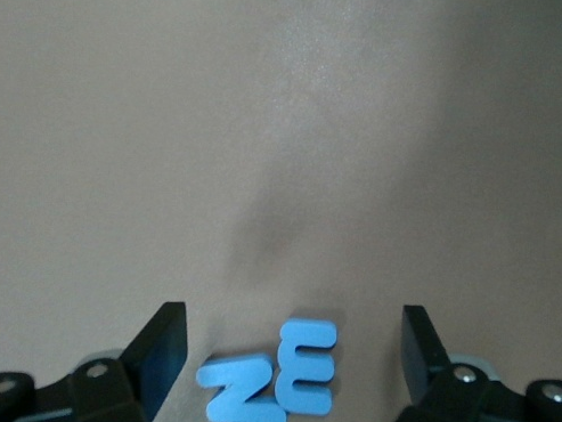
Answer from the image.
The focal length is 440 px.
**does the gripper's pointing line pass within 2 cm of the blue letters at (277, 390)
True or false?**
False.

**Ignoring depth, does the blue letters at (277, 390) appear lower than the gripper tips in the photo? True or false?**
True.

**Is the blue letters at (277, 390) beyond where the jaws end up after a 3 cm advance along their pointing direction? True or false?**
False.

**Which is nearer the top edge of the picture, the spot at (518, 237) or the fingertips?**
The spot at (518, 237).

